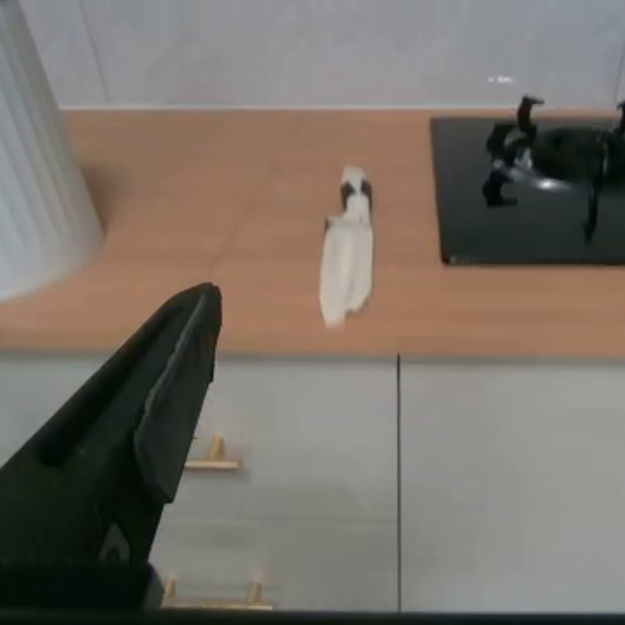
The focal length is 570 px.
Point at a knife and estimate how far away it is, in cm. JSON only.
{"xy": [346, 252], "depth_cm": 45.5}
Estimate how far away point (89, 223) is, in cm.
48.8
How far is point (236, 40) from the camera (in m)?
0.866
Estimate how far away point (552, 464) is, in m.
0.519
